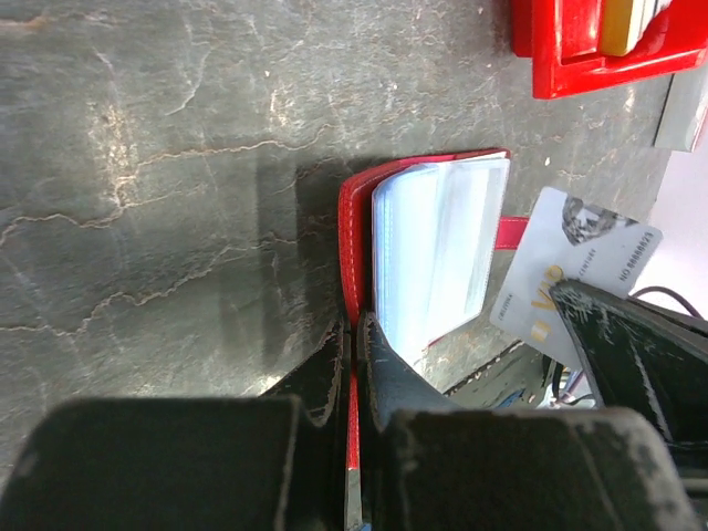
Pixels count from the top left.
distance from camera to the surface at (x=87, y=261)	11 cm.
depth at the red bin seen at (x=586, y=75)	19 cm.
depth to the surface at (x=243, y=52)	12 cm.
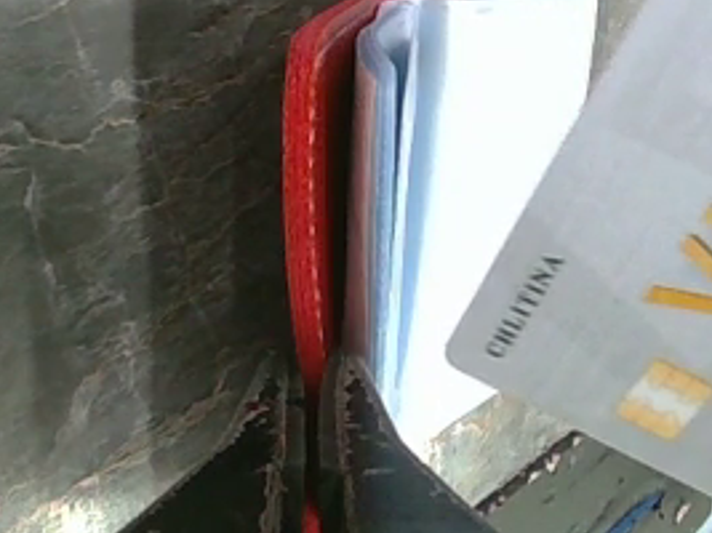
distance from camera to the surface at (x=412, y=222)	21 cm.
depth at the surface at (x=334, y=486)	10 cm.
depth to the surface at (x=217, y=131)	17 cm.
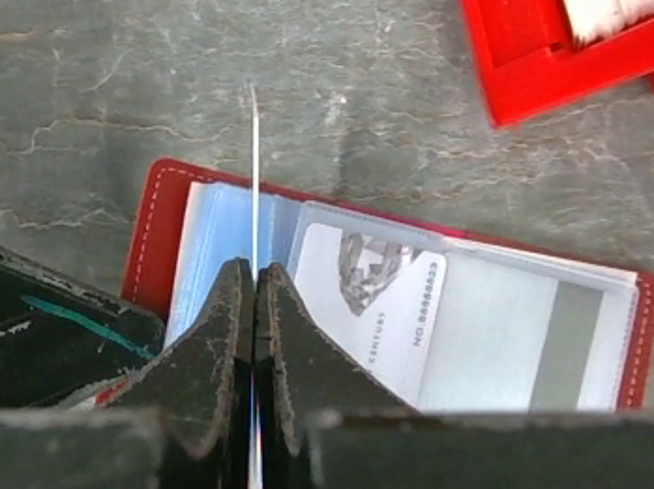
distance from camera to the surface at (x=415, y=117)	24 cm.
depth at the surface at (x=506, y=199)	23 cm.
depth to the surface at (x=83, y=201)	24 cm.
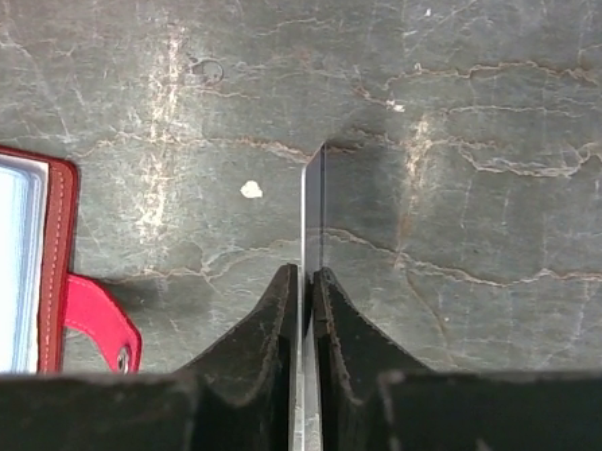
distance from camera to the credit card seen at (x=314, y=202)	18 cm.
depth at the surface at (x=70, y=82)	18 cm.
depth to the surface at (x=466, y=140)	17 cm.
